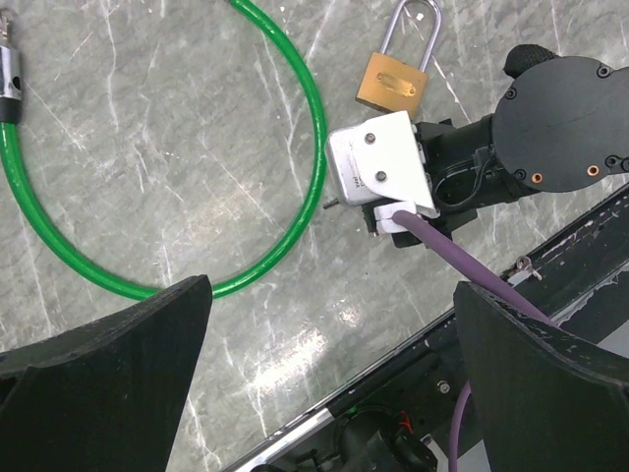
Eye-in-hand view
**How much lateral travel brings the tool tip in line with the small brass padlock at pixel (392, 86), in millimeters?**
right by 42

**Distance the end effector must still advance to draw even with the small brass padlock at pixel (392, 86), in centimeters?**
26.8

